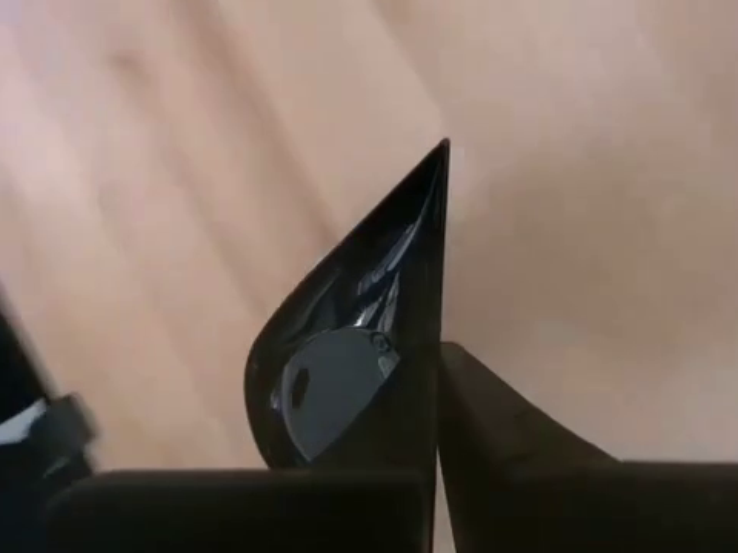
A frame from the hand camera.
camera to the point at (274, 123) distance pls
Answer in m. 0.150
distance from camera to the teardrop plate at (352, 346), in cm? 11.1
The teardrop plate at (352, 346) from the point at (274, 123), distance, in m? 0.076
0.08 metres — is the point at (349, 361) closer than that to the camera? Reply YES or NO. NO
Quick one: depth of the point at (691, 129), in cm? 9.9
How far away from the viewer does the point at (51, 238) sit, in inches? 8.7
